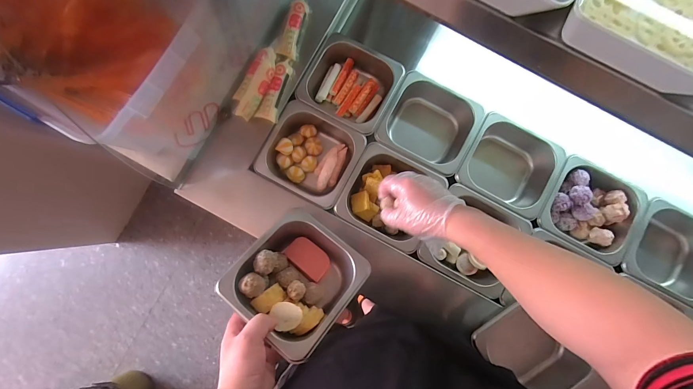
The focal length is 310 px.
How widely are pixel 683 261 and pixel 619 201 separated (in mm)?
226

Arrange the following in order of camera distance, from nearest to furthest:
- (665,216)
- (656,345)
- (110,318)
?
(656,345)
(665,216)
(110,318)

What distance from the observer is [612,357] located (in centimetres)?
28.2

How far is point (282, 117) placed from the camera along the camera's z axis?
59.6 cm

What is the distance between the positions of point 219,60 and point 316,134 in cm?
22.6

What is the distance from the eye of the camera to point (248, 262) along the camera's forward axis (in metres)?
0.45

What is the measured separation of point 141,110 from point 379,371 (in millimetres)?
456

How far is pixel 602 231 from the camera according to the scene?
0.60 meters

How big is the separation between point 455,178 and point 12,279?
1.82 meters

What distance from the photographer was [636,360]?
267 mm

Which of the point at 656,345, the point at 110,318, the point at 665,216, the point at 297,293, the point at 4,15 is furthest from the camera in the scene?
the point at 110,318

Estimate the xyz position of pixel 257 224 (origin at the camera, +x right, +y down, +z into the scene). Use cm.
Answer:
(-17.0, 5.7, 58.3)

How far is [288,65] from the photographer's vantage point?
59.5cm

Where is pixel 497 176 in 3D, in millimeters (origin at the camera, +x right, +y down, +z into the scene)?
(326, -38, 661)

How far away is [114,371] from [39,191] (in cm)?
82.3

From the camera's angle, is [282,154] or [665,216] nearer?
[282,154]

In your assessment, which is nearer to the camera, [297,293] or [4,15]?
[297,293]

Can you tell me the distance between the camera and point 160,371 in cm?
129.0

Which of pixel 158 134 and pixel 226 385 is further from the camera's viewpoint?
pixel 158 134

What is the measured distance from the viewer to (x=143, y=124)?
54.4cm

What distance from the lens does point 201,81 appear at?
0.57 meters

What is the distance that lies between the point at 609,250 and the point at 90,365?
5.947 ft

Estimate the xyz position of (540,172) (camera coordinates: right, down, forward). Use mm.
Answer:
(395, -44, 623)
